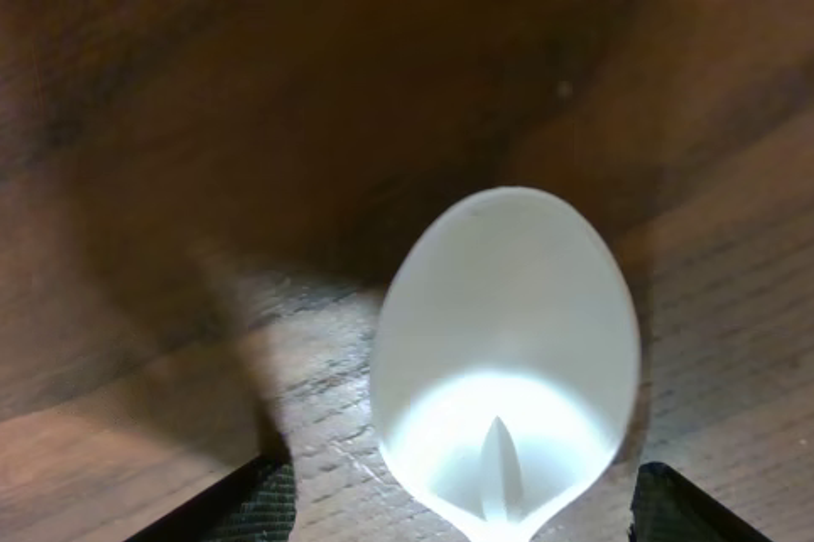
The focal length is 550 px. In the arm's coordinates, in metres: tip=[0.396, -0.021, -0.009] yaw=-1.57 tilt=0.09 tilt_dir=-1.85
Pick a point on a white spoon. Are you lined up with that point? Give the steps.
White spoon: pixel (507, 360)
Going straight down, the gripper lands at: (458, 502)
Gap right in the picture ≈ 0.006 m
Gap up in the picture ≈ 0.031 m
Picture right, in the arm's axes = (cos(yaw), sin(yaw)) = (cos(-1.57), sin(-1.57)) = (0.001, -1.000)
Picture up, in the arm's axes = (-sin(yaw), cos(yaw)) = (1.000, 0.001)
Move = gap right × picture right + gap up × picture up = 0.006 × (0.001, -1.000) + 0.031 × (1.000, 0.001) = (0.031, -0.006) m
Goal = tip + move = (0.396, -0.021) + (0.031, -0.006) = (0.427, -0.027) m
Distance to move = √(0.031² + (-0.006)²) = 0.032 m
Lined up (within 0.02 m)? 0.032 ≥ 0.02, so no
